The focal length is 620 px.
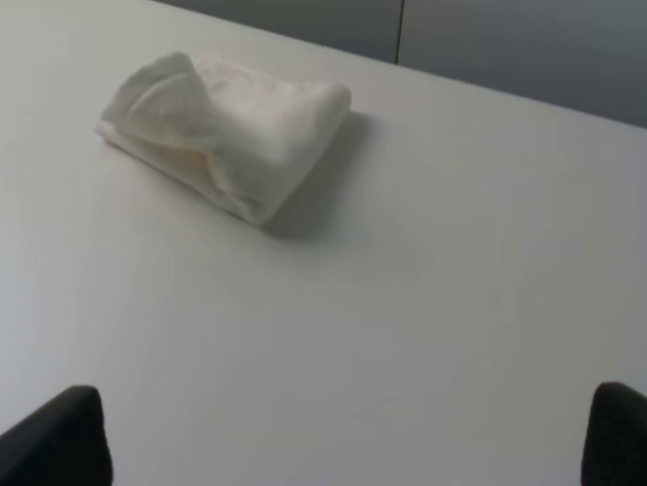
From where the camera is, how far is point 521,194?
0.54 metres

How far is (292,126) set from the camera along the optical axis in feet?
1.83

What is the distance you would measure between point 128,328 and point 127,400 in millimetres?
55

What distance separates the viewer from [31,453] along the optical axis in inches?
3.61

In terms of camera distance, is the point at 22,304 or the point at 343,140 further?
the point at 343,140

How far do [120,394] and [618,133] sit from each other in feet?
1.64

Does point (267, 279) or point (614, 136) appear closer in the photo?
point (267, 279)

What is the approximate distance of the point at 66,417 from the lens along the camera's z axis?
0.336 feet

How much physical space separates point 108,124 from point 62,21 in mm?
226

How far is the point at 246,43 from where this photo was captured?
68.6 centimetres

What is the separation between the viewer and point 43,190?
0.53 metres

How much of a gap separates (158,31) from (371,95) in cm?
25.2

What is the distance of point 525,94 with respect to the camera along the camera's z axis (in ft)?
2.34

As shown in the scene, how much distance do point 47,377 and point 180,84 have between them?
22.9 cm

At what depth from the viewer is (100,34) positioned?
0.68 metres

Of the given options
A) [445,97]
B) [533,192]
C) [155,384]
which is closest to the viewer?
[155,384]

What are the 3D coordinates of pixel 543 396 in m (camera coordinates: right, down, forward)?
(0.146, 0.102, 0.416)

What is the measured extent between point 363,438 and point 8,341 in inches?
9.93

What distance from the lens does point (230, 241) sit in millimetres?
497

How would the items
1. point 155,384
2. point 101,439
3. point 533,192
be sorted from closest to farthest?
point 101,439 < point 155,384 < point 533,192

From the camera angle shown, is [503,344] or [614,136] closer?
[503,344]

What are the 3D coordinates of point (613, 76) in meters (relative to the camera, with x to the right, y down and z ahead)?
(0.306, -0.176, 0.662)

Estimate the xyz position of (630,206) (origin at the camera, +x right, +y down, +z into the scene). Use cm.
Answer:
(26.1, -3.1, 53.5)
